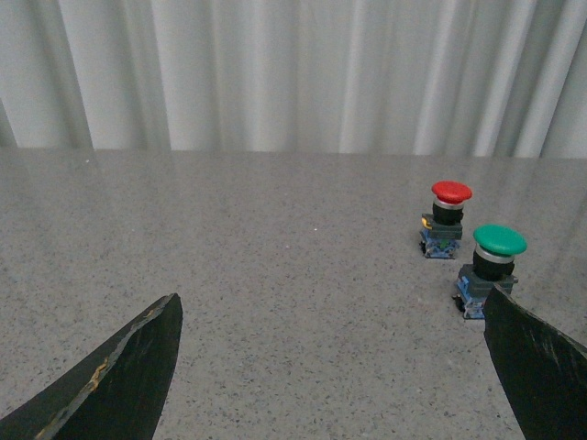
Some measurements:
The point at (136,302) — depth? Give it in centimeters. The point at (136,302) sits about 32.1 cm away.
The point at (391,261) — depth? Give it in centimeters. The point at (391,261) sits about 37.9 cm away.
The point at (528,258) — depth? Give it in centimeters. The point at (528,258) sits about 38.8 cm away.
